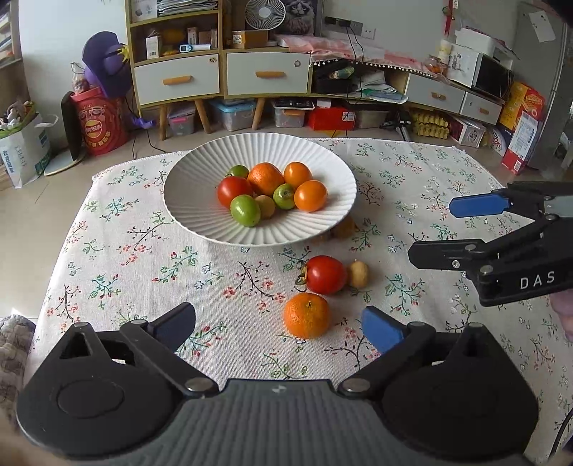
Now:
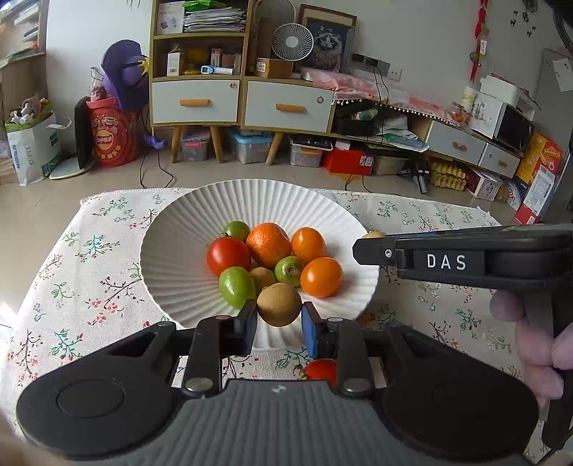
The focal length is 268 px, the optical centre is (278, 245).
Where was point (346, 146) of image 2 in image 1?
[328, 104]
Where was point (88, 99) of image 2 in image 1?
[73, 93]
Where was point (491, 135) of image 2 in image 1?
[469, 84]
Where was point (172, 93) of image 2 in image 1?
[155, 74]
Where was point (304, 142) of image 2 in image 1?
[287, 104]
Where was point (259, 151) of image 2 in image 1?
[244, 118]
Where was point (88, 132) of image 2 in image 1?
[77, 124]
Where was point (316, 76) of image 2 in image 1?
[291, 42]
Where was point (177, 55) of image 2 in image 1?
[155, 38]
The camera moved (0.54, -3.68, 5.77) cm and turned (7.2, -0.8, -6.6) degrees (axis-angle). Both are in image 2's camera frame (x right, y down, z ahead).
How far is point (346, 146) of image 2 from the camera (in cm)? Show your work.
In image 1: (328, 104)
Lens distortion: too large to triangulate
Estimated depth ~ 114.8 cm
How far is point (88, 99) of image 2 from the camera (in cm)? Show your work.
In image 1: (73, 93)
Lens distortion: too large to triangulate
Estimated depth ~ 86.2 cm
